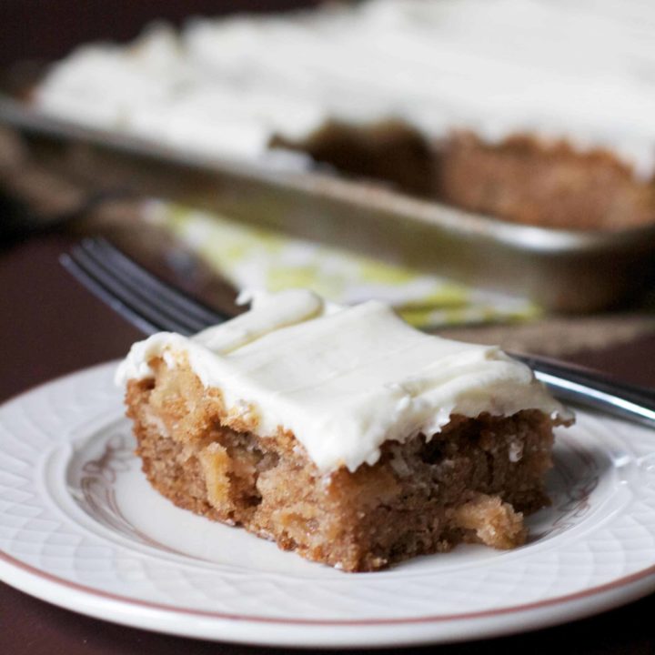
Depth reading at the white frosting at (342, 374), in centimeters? Looks like 35 cm.
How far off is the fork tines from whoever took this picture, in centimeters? Estimated at 45 cm.
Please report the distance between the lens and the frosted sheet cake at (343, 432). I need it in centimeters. Maybe 33 cm.
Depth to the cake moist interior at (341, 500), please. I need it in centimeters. 33 cm, roughly.
